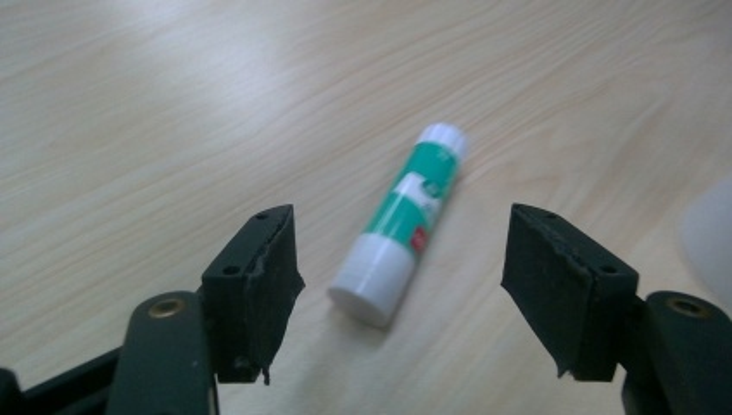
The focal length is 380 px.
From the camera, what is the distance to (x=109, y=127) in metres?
0.206

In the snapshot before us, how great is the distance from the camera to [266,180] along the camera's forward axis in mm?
190

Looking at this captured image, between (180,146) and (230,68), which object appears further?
(230,68)

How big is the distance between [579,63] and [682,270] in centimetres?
15.7

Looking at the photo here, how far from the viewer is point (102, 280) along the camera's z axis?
157mm

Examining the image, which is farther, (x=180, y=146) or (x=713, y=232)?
(x=180, y=146)

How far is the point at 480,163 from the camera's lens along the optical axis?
20.3 centimetres

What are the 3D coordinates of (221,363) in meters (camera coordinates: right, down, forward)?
(-0.027, 0.029, 0.071)

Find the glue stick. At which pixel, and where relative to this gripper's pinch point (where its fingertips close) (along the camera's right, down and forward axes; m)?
(399,222), offset (0.004, -0.002, 0.036)

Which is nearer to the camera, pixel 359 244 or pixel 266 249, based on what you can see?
pixel 266 249

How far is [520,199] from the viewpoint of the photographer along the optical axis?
190 mm

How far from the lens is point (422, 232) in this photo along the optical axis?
6.04 inches

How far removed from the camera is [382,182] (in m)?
0.193

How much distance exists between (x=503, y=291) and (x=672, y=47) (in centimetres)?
25.5

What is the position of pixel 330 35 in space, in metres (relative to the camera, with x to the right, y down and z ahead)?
(-0.025, -0.122, 0.266)

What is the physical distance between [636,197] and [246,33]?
264 millimetres

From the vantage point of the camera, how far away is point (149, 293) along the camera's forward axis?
155 mm

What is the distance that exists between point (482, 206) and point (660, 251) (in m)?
0.085
